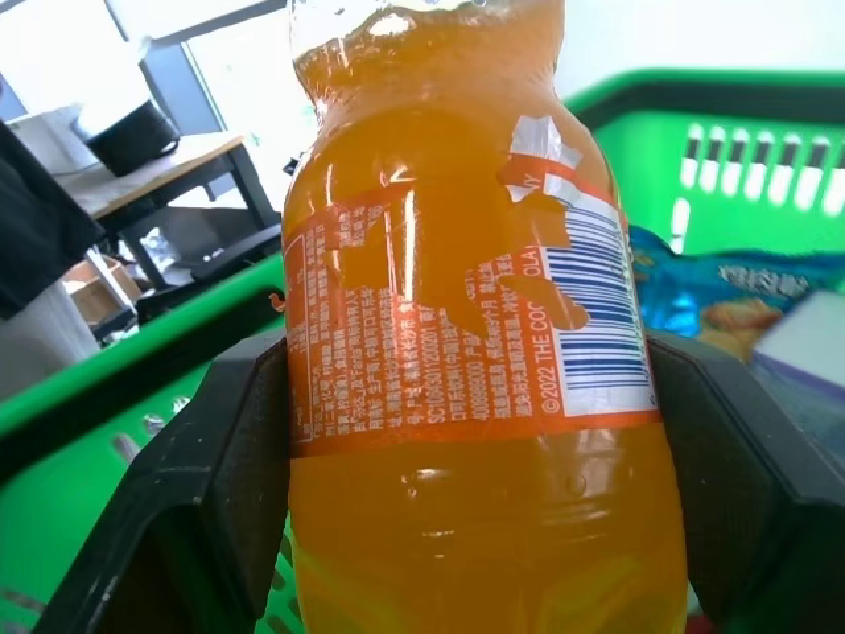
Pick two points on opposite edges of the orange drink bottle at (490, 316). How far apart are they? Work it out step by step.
Physical span ≈ 5.7 cm
Edge pixels: (287, 322), (638, 313)
Span in the image = √((638 - 287)² + (322 - 313)²) = 351 px
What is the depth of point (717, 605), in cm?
6.9
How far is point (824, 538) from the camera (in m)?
0.056
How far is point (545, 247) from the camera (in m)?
0.075
